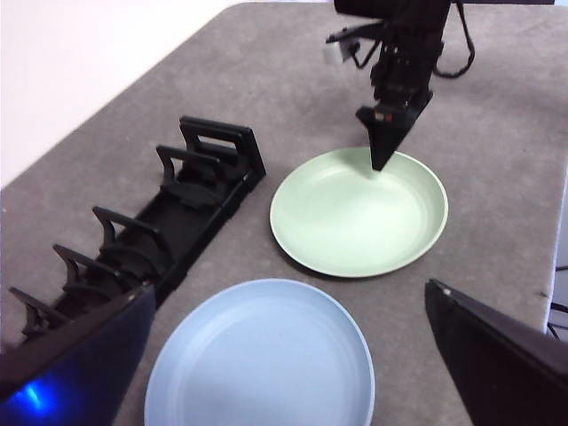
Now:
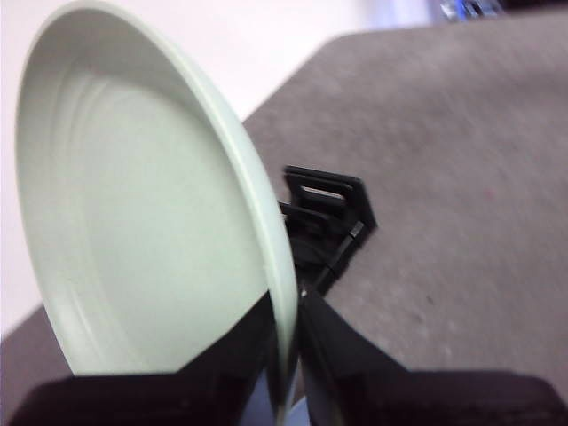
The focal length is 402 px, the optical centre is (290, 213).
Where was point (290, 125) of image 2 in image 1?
[189, 83]
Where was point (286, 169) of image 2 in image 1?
[182, 119]
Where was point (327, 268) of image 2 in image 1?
[220, 207]
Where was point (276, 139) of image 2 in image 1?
[175, 96]
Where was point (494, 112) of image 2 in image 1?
[369, 82]
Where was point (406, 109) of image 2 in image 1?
[298, 75]
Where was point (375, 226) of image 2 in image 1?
[264, 174]
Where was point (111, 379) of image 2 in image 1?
on the gripper
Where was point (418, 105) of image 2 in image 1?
[308, 72]
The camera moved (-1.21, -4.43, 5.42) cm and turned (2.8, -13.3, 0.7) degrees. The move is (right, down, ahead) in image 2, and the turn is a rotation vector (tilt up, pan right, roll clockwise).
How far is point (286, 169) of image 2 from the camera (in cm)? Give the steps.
In image 1: (182, 119)
Lens distortion: small
Corrected for the turn = (182, 119) rotated by (-2.8, 13.3, -0.7) degrees = (277, 143)
Disparity in y = 143 - 169 = -26 px
Pixels from centre = 143 - 213 = -70 px
Depth = (focal length * move down - pixels from centre * move ahead) / disparity = (402 * (-4.43) - (-70) * 5.42) / (-26) = (-1780.86 - (-379.4)) / (-26) = -1401.46 / (-26) = 53.9 cm
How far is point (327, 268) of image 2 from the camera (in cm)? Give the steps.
In image 1: (220, 207)
Lens distortion: small
Corrected for the turn = (220, 207) rotated by (-2.8, 13.3, -0.7) degrees = (314, 227)
Disparity in y = 227 - 268 = -41 px
Pixels from centre = 227 - 213 = 14 px
Depth = (focal length * move down - pixels from centre * move ahead) / disparity = (402 * (-4.43) - 14 * 5.42) / (-41) = (-1780.86 - 75.88) / (-41) = -1856.74 / (-41) = 45.3 cm
